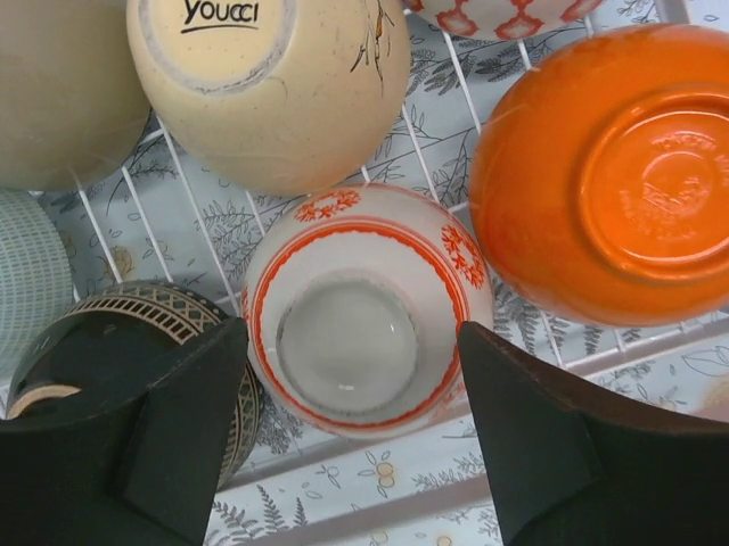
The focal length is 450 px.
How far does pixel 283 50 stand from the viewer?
5.18 inches

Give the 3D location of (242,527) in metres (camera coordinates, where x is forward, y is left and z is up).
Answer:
(0.284, 0.073, -0.160)

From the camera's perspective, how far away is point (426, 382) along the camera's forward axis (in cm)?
16.0

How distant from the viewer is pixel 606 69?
0.449ft

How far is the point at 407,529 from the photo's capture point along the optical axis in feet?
0.886

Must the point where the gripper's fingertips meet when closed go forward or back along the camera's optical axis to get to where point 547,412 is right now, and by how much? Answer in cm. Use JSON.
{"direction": "back", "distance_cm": 6.7}

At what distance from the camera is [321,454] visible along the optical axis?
0.269 m

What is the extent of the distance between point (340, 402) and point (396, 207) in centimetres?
7.3

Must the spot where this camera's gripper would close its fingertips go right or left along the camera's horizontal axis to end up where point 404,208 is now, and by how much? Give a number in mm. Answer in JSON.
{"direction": "right", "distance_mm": 20}

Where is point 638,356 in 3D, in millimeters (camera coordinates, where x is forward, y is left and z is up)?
(238, -152, -43)

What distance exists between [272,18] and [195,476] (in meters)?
0.127

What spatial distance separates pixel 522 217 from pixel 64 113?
0.549 feet

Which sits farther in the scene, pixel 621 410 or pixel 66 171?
pixel 66 171

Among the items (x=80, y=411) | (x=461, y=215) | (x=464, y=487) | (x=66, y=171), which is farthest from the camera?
(x=464, y=487)

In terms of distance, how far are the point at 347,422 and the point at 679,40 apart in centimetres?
16.6

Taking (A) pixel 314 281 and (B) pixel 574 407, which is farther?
(A) pixel 314 281

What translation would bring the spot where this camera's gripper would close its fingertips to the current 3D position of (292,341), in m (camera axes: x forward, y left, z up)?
(0.002, 0.020, -0.004)

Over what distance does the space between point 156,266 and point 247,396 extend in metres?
0.112

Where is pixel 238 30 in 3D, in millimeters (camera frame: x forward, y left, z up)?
(135, 36, 76)

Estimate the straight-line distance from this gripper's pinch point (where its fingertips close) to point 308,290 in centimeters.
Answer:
2.0

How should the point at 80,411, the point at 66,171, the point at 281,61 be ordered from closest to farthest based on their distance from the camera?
the point at 80,411
the point at 281,61
the point at 66,171

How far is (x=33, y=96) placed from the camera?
153mm

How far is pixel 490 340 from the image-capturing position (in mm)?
121

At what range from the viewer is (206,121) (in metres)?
0.141

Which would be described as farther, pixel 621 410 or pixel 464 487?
pixel 464 487

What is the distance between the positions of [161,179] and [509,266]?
19.7 cm

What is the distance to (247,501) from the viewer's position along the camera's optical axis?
11.04 inches
